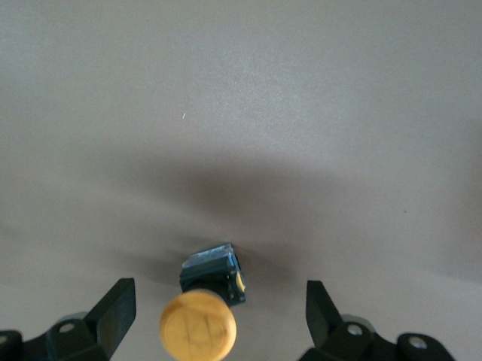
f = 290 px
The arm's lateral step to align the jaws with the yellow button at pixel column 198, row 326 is 0.011 m left.
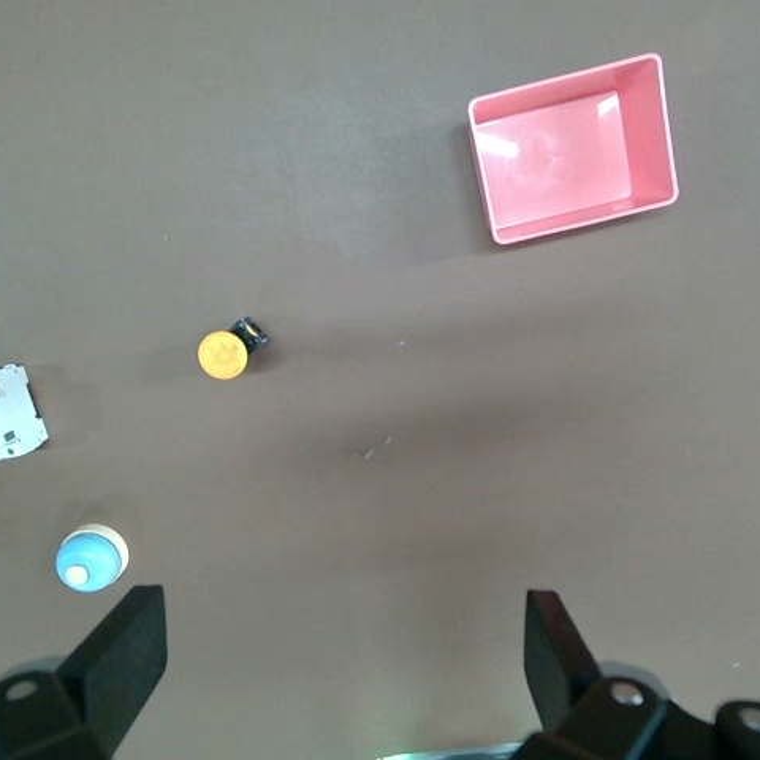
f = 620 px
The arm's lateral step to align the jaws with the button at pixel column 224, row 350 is 0.120 m left.
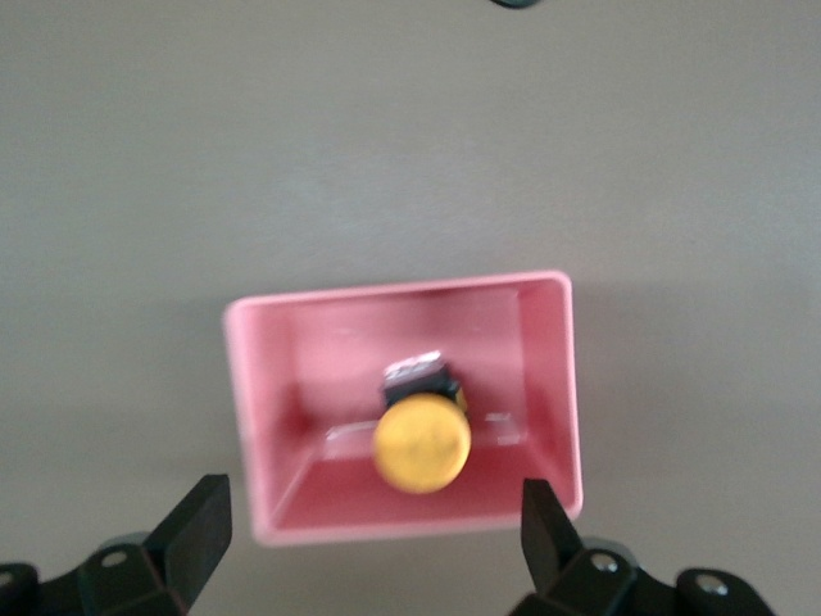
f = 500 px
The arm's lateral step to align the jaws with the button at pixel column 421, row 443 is 0.014 m right.
